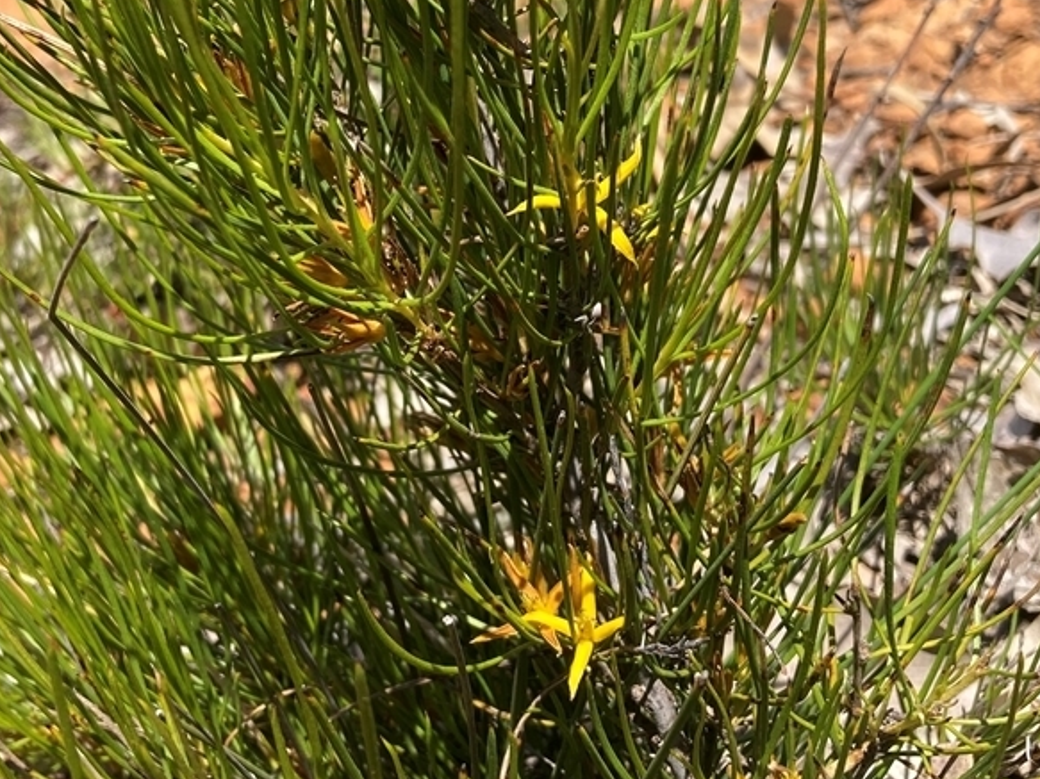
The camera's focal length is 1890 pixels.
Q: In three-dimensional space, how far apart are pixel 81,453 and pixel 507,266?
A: 11.5 centimetres.
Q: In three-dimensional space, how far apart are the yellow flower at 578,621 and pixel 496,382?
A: 4.0 centimetres.
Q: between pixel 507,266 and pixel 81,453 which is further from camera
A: Pixel 81,453.
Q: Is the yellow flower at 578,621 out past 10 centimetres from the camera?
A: Yes.
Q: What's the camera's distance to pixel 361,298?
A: 27.9 centimetres.
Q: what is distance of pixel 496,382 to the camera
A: 30.7 centimetres.
